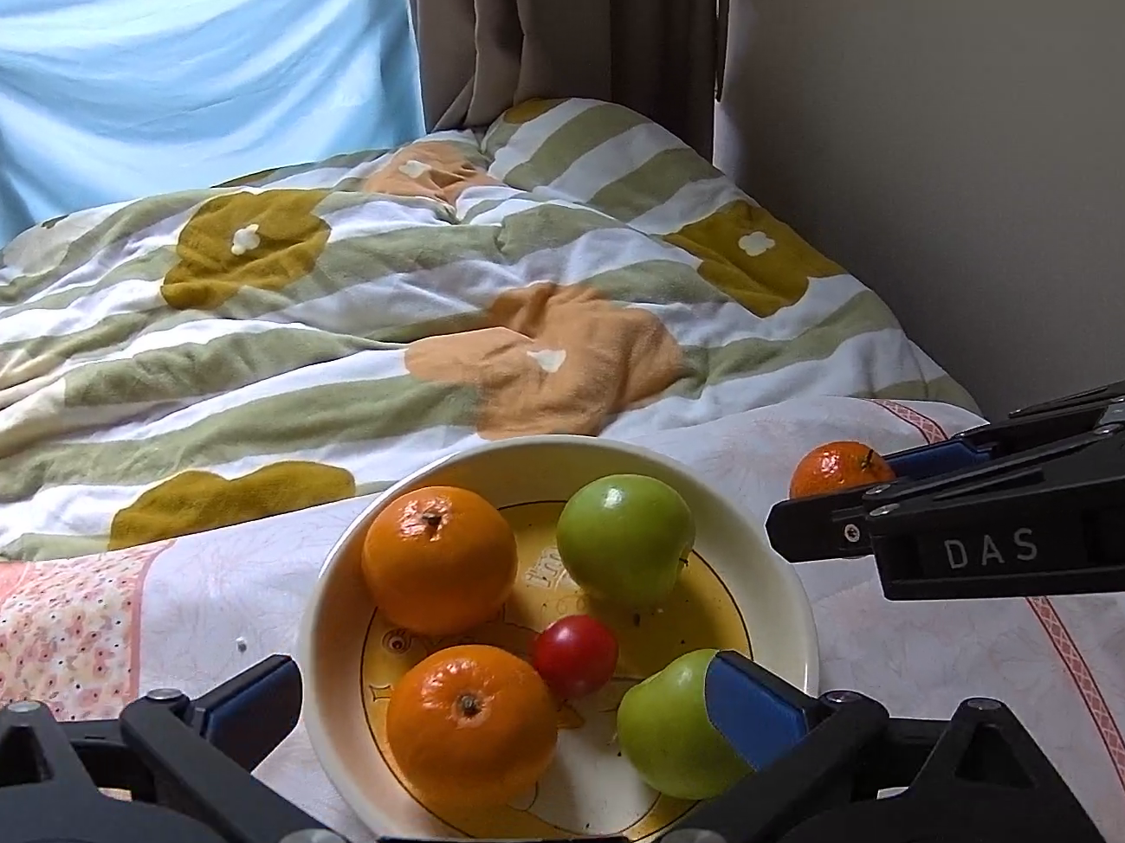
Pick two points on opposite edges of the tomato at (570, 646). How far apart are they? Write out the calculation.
Actual size ~ 3.1 cm
Endpoints: (554, 622), (600, 689)
Size in pixels = sqrt((600 - 554)**2 + (689 - 622)**2) = 81 px
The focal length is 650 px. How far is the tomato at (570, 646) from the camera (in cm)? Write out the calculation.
Depth = focal length * actual size / size in pixels = 650 * 3.1 / 81 = 24.9 cm
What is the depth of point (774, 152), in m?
1.03
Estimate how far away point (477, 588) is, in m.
0.24
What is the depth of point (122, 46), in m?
0.88
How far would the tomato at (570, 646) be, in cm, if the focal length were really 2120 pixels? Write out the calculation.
Depth = focal length * actual size / size in pixels = 2120 * 3.1 / 81 = 81.1 cm
